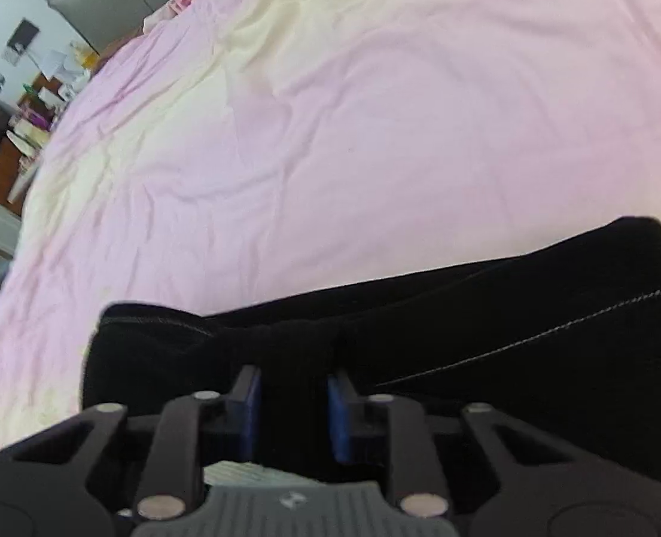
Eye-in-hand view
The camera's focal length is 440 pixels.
Seen from the camera, the bedcover at <359, 107> lies at a depth of 13.3 inches.
Looking at the pants at <508, 347> and point <57, 200>, the camera sits closer to the pants at <508, 347>.
The distance from the camera to point <216, 301> is 13.4 inches.
Point <638, 341> has a depth from the camera of 4.9 inches.
From the viewpoint of this photo, point <423, 257> is 9.9 inches away.
Between point <489, 177> and point <182, 19>, the nearer to the camera turns out to be point <489, 177>.
The estimated distance from the pants at <508, 347> to the bedcover at <359, 107> is 9.8 inches.
